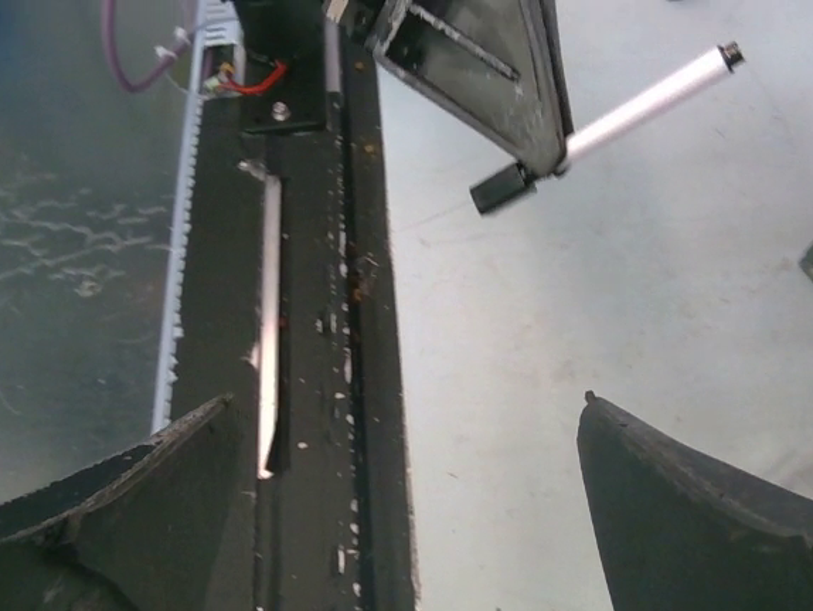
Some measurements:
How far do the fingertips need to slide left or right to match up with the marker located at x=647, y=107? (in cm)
right: 8.1
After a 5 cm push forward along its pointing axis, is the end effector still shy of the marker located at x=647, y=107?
yes
